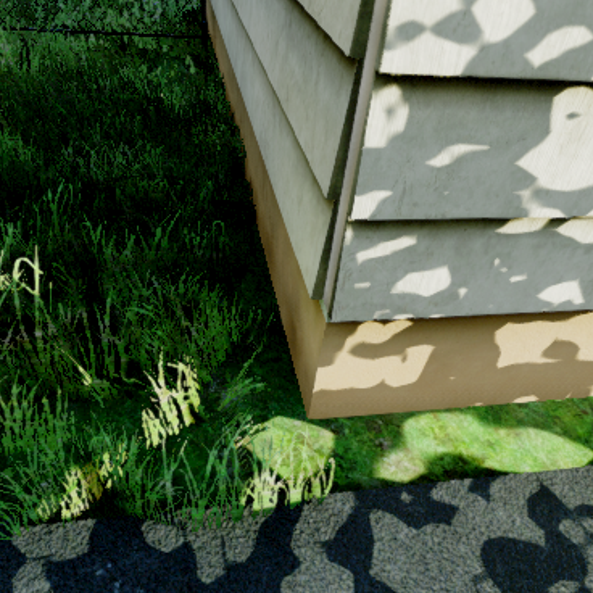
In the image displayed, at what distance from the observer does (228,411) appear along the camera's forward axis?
1.38 metres

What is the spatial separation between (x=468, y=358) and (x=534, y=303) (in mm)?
217

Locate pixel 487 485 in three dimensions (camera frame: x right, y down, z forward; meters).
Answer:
(0.47, 0.47, 1.24)

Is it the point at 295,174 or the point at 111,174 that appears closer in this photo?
the point at 295,174

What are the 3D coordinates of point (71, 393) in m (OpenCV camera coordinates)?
(-0.58, 0.26, 1.29)

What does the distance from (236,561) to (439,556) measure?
0.44 m

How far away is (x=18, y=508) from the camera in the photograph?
1000mm

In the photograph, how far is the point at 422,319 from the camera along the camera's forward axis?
1.23m

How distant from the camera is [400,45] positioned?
2.69 feet

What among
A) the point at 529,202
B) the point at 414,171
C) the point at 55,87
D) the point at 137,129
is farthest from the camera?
the point at 55,87

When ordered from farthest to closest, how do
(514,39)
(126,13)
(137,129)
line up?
(126,13)
(137,129)
(514,39)

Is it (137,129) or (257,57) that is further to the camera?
(137,129)

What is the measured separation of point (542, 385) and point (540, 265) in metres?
0.49

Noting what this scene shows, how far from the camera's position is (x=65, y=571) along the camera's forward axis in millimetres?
965

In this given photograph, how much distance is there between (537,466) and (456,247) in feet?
2.21

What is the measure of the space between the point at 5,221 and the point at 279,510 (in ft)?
4.47

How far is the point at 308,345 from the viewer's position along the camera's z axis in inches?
53.0

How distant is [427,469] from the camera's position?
51.0 inches

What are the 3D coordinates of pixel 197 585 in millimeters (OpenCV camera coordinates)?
(-200, 583, 973)

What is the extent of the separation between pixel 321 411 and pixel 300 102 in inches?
30.3

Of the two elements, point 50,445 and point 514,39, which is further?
point 50,445

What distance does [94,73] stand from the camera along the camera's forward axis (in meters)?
2.73

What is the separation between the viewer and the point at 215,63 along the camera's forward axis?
3708 millimetres
